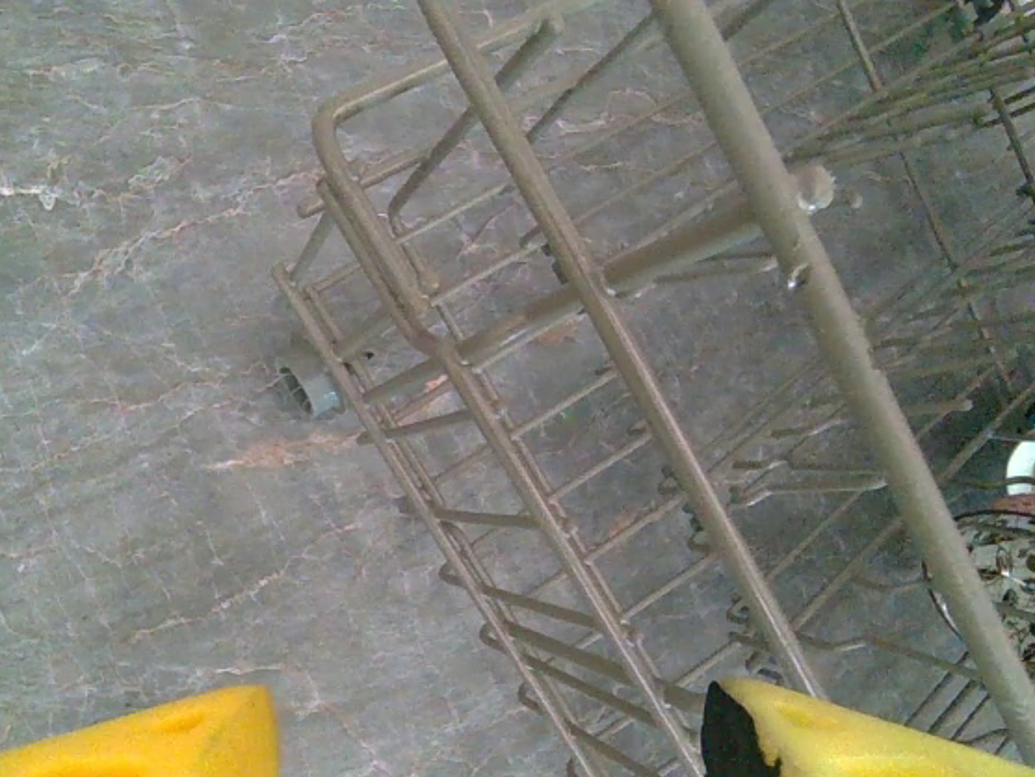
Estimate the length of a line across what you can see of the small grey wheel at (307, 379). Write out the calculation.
Real span ≈ 2.8 cm
Edge pixels: (289, 347), (328, 415)
Span in pixels = √((328 - 289)² + (415 - 347)²) = 78 px
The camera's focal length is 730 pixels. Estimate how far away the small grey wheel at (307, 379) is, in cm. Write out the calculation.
Depth = focal length · real span / span in pixels = 730 · 2.8 / 78 = 26.2 cm
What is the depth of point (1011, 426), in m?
0.412
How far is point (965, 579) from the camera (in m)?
0.084
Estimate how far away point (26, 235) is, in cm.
26.3
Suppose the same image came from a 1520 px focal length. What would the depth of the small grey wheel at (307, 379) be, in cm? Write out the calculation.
Depth = focal length · real span / span in pixels = 1520 · 2.8 / 78 = 54.6 cm
